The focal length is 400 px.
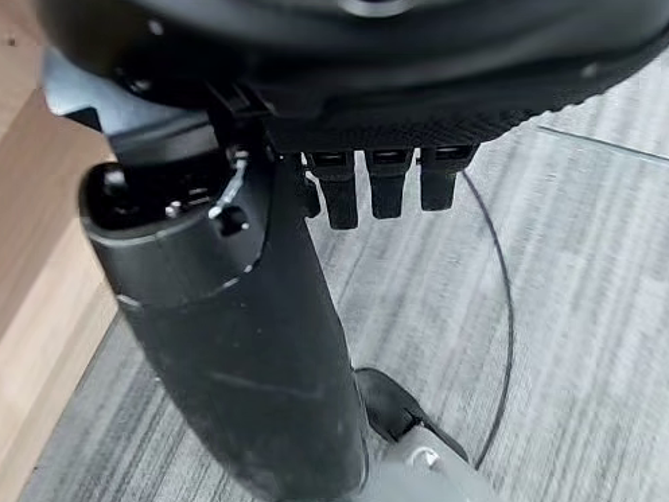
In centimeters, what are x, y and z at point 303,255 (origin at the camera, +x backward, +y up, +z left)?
(-8.5, -0.1, 0.6)

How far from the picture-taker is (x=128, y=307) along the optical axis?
7.4 cm

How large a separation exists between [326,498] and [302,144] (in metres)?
0.104

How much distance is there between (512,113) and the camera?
66mm

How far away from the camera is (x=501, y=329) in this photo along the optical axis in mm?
568

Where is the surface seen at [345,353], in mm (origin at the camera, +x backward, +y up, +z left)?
(-106, -27, -3)

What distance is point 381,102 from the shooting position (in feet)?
0.197

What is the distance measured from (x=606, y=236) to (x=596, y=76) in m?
0.622

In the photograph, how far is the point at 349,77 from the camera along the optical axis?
0.054 m

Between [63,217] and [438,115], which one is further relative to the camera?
[63,217]

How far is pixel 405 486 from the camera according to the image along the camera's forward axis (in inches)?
7.48

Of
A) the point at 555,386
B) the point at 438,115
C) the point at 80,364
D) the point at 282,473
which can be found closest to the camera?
the point at 438,115

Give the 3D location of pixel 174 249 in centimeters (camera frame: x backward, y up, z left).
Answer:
(-6.8, 0.0, 2.7)

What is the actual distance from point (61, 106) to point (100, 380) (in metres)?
0.723

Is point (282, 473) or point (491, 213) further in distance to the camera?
point (491, 213)

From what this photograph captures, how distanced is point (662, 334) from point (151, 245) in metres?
0.660

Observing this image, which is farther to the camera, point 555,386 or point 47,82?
point 555,386

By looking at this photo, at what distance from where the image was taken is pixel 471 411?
54.8cm

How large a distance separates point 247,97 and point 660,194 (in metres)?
0.703

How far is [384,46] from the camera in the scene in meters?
0.051

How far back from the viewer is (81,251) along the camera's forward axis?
0.650m

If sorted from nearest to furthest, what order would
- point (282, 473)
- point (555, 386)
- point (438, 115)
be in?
point (438, 115) < point (282, 473) < point (555, 386)

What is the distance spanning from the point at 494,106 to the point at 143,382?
70.8 centimetres
